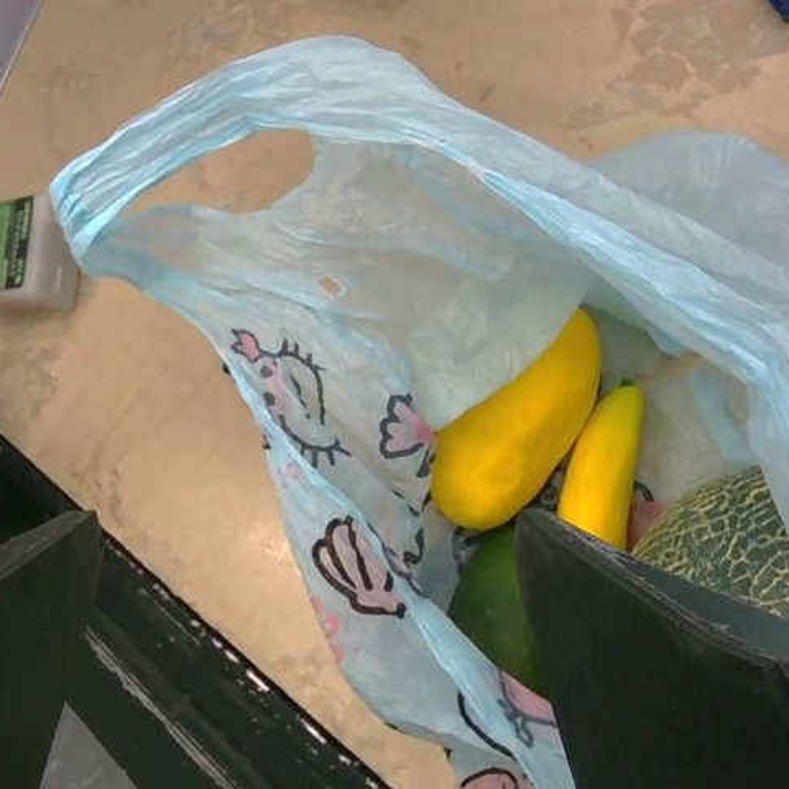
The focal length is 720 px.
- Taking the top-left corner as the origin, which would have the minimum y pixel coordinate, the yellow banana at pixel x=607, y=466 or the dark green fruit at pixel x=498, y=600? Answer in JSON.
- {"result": "the yellow banana"}
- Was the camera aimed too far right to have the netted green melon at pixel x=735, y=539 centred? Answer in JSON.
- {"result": "no"}
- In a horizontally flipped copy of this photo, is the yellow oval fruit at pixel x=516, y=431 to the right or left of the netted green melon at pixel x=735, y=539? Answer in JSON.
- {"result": "right"}
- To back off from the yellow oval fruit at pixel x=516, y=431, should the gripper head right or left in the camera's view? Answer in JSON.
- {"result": "left"}
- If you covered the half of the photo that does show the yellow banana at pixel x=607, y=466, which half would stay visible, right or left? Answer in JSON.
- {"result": "left"}
